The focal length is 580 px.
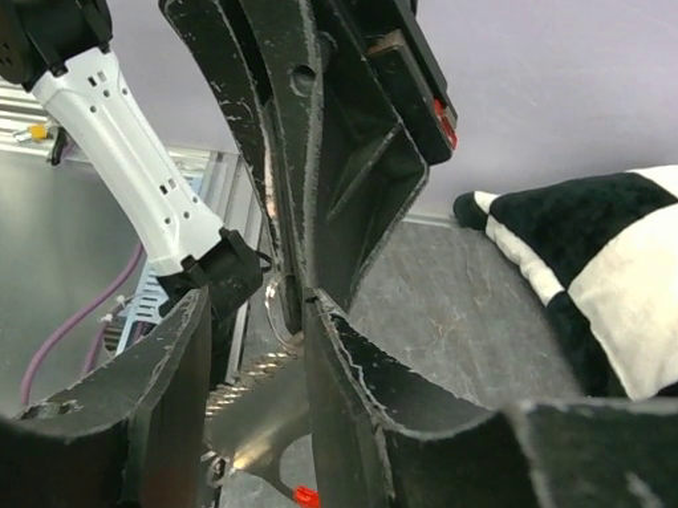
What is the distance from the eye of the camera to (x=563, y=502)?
0.106 feet

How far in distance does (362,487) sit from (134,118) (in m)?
0.453

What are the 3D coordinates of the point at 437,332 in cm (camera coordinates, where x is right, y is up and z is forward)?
(10.9, -8.8, 67.6)

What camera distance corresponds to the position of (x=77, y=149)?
759 millimetres

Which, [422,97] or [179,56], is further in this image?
[179,56]

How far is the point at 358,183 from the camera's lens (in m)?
0.193

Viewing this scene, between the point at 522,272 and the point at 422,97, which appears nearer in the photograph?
the point at 422,97

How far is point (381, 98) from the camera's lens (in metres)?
0.196

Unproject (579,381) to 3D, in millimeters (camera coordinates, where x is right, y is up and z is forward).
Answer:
(257, -137, 664)

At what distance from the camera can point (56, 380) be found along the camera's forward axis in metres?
0.543

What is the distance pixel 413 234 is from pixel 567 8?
311 mm

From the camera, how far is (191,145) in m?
0.805

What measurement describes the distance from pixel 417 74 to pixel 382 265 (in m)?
0.534

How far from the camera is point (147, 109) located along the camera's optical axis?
75.8 centimetres

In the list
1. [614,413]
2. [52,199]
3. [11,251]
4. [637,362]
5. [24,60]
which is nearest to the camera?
[614,413]

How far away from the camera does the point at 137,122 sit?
1.509ft

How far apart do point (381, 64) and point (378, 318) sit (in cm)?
49.9

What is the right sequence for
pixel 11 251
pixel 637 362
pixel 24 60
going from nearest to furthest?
1. pixel 24 60
2. pixel 637 362
3. pixel 11 251

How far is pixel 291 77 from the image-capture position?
0.570 ft

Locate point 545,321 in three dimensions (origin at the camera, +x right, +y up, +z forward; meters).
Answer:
(0.241, -0.079, 0.716)

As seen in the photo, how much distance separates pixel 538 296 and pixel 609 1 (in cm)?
33.4

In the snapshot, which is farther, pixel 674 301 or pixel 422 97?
pixel 674 301

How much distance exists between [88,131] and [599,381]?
55.1 centimetres
